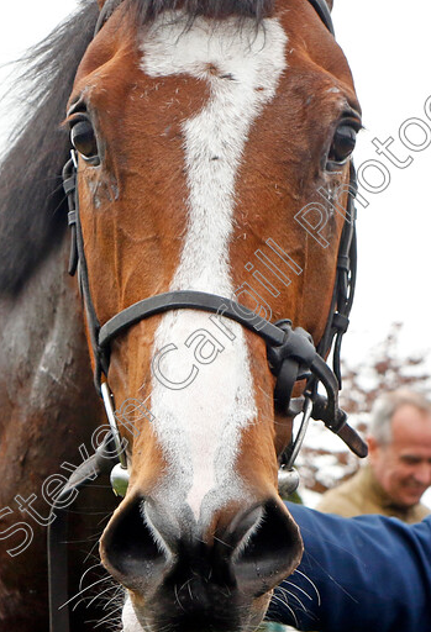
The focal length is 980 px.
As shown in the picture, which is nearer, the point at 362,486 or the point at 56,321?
the point at 56,321

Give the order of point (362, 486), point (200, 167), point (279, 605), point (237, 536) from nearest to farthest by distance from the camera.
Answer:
point (237, 536), point (200, 167), point (279, 605), point (362, 486)

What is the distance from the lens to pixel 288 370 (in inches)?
85.8

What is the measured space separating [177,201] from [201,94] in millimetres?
296

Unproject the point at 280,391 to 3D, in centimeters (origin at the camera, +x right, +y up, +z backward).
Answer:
(15, -17, -221)

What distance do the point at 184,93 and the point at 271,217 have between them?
1.20 ft

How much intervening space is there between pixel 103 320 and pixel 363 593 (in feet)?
3.30

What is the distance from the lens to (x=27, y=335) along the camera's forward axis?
271 centimetres

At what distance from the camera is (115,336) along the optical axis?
223 cm

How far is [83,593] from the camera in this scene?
2557 mm

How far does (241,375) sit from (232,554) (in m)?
0.35

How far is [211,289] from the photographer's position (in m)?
2.02

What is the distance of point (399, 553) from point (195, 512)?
1.12 metres

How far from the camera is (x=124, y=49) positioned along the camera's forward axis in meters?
2.40

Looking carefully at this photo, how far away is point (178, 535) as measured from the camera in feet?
5.90

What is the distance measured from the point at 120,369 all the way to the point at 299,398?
435 mm

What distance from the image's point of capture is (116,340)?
2243mm

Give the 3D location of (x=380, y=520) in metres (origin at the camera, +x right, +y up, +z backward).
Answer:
(0.47, -0.58, -2.86)

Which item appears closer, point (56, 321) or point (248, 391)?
point (248, 391)

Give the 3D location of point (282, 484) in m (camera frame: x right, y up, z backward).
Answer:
(0.15, -0.39, -2.29)

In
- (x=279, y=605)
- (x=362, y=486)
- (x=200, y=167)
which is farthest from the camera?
(x=362, y=486)

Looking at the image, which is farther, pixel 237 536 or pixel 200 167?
pixel 200 167

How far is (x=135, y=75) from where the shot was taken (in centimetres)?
231
